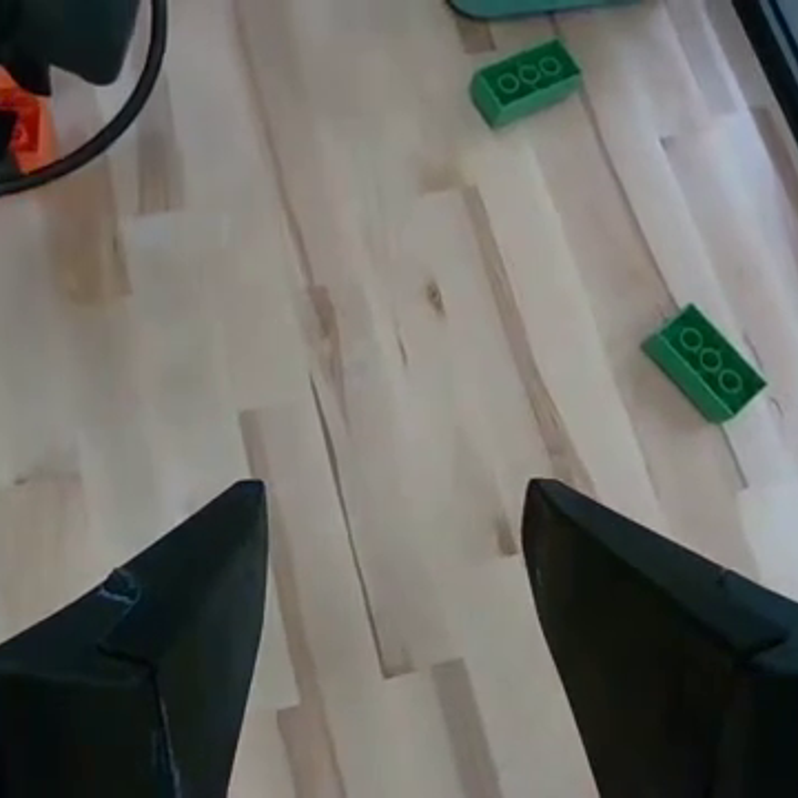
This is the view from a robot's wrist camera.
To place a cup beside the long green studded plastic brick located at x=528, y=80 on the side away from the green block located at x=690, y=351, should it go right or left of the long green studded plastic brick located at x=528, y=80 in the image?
left
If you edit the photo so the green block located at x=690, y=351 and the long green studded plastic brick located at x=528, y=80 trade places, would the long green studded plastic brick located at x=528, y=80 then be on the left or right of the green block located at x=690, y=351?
right
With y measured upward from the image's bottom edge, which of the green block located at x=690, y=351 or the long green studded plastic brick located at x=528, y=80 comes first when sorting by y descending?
the long green studded plastic brick
